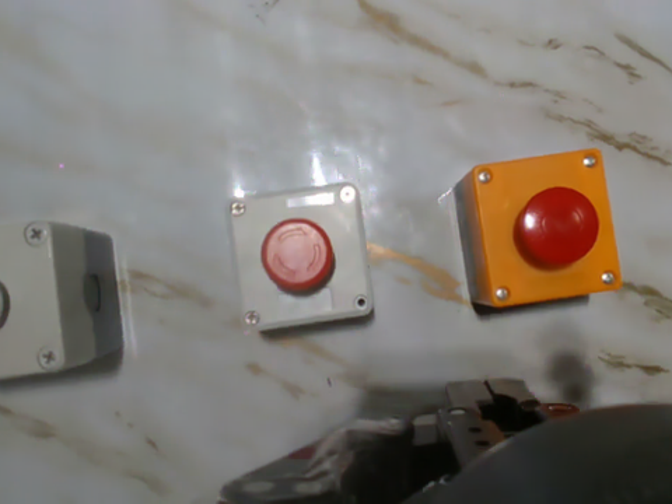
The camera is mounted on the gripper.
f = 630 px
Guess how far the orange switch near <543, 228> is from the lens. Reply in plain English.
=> Maybe 31.7 centimetres.
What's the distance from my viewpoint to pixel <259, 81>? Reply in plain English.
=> Somewhere near 40.9 centimetres.
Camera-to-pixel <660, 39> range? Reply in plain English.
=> Close to 40.8 centimetres.
